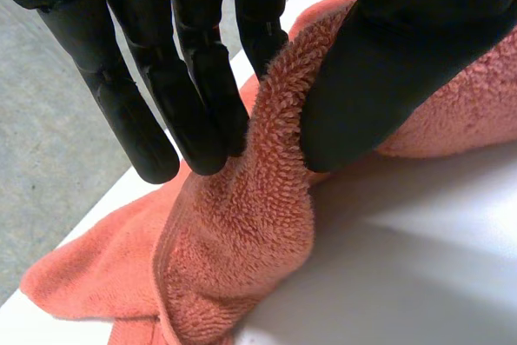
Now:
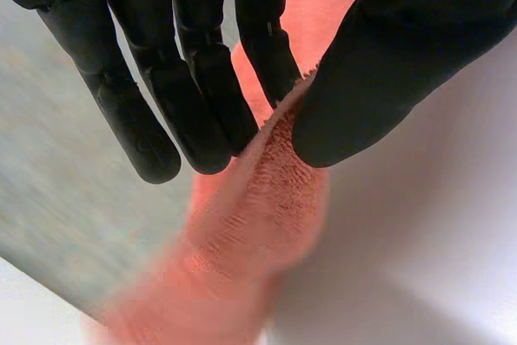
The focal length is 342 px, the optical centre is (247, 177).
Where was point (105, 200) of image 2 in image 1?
out of view
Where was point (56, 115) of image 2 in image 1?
out of view
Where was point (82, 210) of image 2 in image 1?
out of view
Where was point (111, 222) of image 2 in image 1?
out of view
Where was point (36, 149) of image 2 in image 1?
out of view
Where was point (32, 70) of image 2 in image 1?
out of view
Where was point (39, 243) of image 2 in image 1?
out of view
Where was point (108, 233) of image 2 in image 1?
out of view
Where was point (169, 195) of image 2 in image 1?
out of view
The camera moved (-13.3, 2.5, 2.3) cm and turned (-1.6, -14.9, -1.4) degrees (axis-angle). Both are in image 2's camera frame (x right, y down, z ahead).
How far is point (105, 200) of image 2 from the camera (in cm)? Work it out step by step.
Same point in image 1: out of view, so can't triangulate
Depth ≈ 61.2 cm
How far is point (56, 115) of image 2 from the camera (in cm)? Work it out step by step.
Same point in image 1: out of view, so can't triangulate
Depth ≈ 57.5 cm
